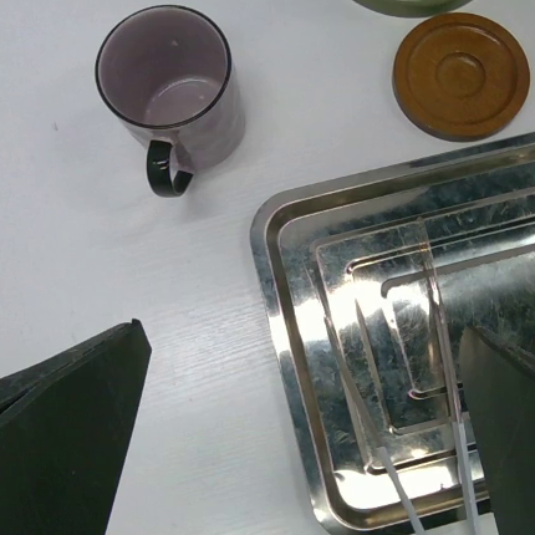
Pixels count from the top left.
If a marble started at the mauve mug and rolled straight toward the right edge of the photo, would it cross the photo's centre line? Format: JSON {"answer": "yes"}
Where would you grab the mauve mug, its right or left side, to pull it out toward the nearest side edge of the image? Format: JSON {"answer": "left"}
